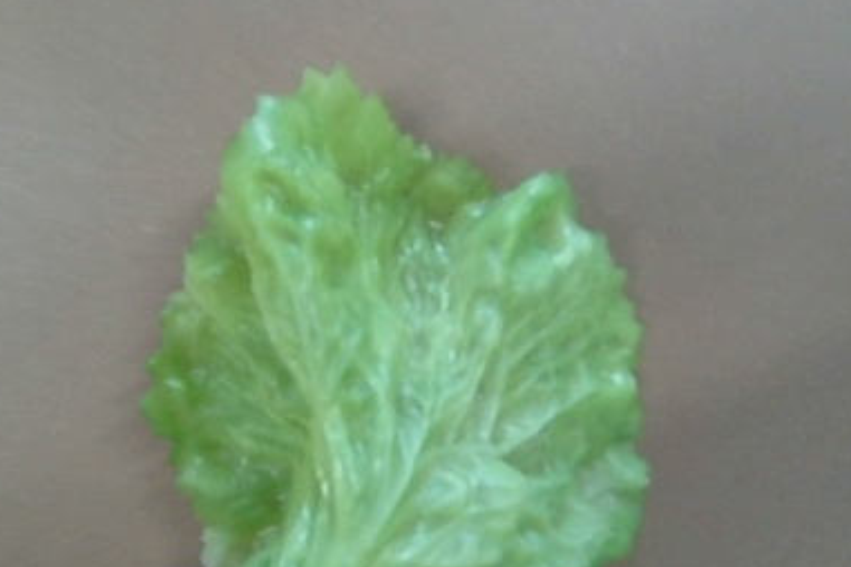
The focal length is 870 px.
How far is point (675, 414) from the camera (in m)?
0.18
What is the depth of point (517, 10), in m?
0.17
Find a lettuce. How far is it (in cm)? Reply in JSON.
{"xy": [394, 396], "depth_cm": 14.2}
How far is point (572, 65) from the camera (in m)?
0.17
